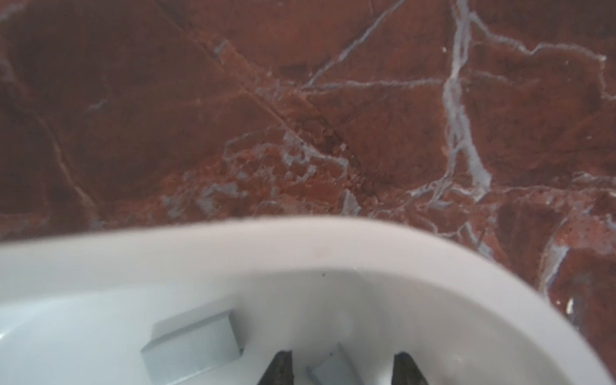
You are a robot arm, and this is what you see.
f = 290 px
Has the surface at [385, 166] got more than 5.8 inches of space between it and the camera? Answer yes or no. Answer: No.
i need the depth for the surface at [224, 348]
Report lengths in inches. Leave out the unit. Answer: 3.7
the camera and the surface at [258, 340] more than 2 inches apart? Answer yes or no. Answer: Yes.
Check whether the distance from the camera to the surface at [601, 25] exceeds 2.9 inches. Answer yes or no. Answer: Yes.
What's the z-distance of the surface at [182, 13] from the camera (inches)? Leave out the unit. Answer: 3.9
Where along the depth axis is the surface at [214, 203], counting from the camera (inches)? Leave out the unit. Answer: 3.9
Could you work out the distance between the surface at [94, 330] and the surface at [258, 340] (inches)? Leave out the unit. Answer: 1.9
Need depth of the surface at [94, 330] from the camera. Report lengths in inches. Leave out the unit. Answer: 3.7
